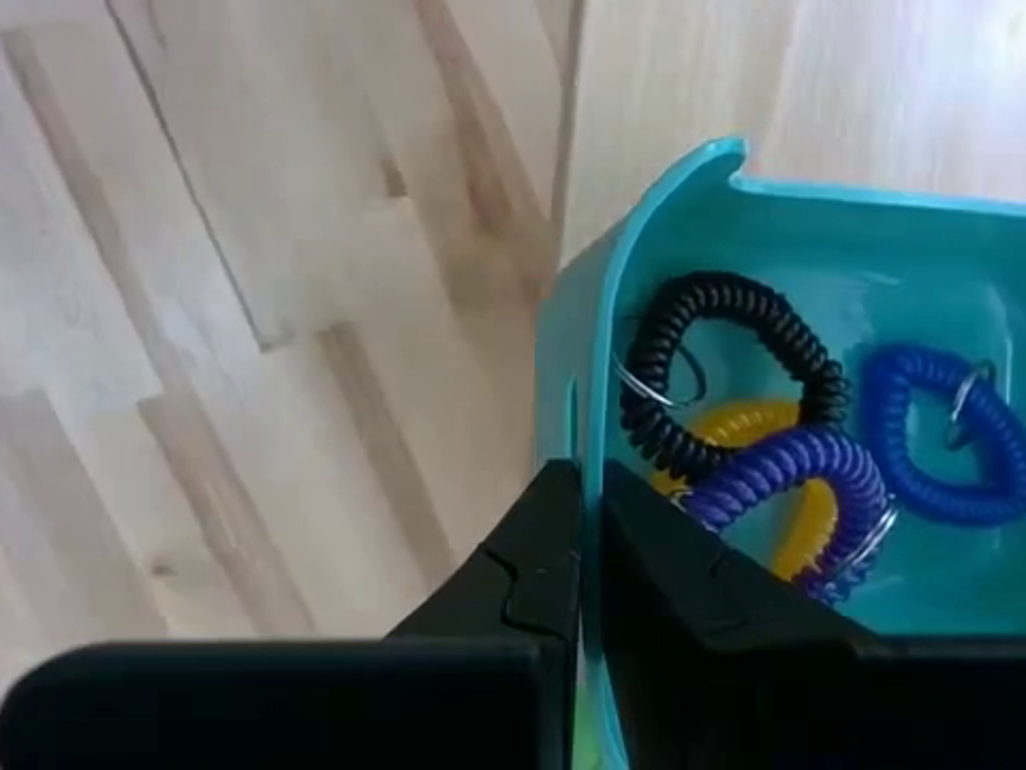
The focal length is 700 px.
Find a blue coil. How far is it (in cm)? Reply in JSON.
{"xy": [907, 366], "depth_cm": 18.5}
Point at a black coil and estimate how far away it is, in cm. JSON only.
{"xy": [702, 296], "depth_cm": 16.1}
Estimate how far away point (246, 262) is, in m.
0.31
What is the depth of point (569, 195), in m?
0.34
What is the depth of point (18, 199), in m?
0.28
